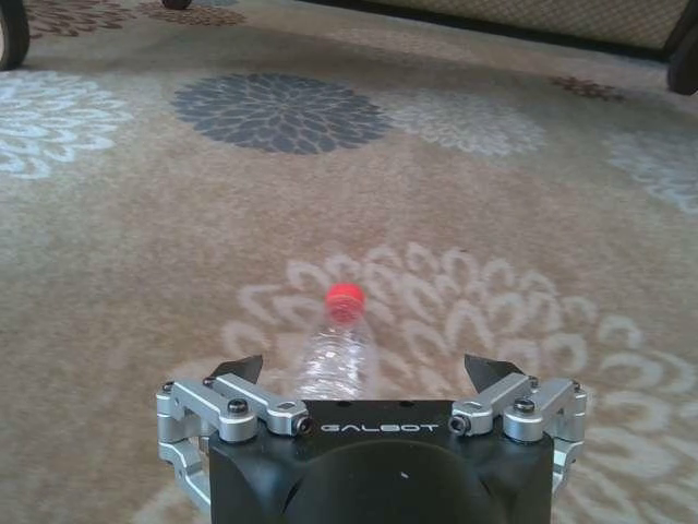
The surface at (502, 71) sits 45.7 in from the camera.
The surface at (519, 342) appears at a camera distance of 15.1 in.
The vector from the surface at (460, 52) to the surface at (580, 164) has a length of 28.5 in.
The 3D distance between the surface at (581, 296) and the surface at (287, 81) comes to 27.1 in.
Looking through the camera, the surface at (460, 52) is about 50.1 in away.
The depth of the surface at (64, 149) is 21.4 in.
The vector from the surface at (519, 342) to the surface at (64, 149) has a length of 23.0 in.
